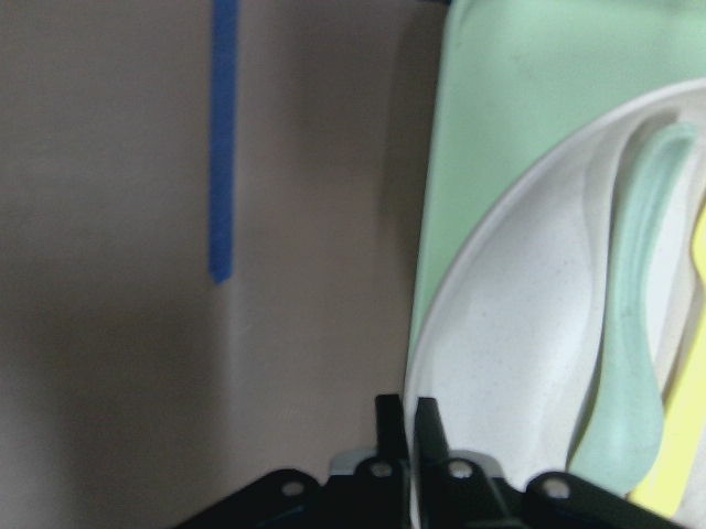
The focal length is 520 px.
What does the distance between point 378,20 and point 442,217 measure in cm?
9.4

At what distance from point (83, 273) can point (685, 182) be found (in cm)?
23.5

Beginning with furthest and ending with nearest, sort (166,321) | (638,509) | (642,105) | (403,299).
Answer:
1. (403,299)
2. (166,321)
3. (642,105)
4. (638,509)

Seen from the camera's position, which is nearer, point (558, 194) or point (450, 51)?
point (558, 194)

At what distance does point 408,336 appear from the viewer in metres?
0.268

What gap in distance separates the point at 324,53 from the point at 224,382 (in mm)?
157

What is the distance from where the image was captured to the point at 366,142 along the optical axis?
235mm

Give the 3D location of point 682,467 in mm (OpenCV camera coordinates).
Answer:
(130, 83, 208)

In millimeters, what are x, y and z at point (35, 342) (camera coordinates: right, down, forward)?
(-136, 33, 215)

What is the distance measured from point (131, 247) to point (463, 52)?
0.554 ft

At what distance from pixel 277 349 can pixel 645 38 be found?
0.771 feet

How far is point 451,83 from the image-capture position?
0.235m

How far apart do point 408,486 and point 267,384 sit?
0.512 ft

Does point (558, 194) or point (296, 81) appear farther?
point (296, 81)

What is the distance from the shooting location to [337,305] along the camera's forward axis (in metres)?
0.251

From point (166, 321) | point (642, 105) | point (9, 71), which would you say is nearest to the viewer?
point (642, 105)

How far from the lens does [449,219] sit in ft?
0.832

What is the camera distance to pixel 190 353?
0.236 meters

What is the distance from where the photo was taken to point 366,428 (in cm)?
27.4

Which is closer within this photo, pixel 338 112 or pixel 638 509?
pixel 638 509

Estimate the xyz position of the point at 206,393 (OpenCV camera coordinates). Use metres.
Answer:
(-0.073, 0.061, 0.243)

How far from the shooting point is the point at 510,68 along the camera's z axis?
240 millimetres

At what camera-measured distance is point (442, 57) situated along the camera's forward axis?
0.231 meters
